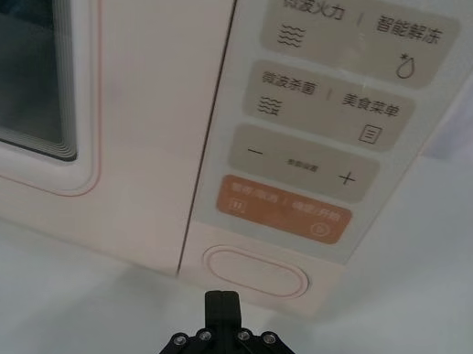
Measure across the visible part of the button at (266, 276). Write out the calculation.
Real span ≈ 5.7 cm
Endpoints: (204, 256), (306, 289)
Apparent span = sqrt((306 - 204)^2 + (289 - 256)^2) = 107 px
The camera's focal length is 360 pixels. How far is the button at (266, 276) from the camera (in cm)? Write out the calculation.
Depth = focal length * real span / apparent span = 360 * 5.7 / 107 = 19.2 cm
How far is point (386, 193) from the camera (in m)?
0.15
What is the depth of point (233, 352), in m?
0.14
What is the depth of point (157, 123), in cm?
15.3
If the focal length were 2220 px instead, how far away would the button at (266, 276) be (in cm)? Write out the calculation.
Depth = focal length * real span / apparent span = 2220 * 5.7 / 107 = 118.3 cm
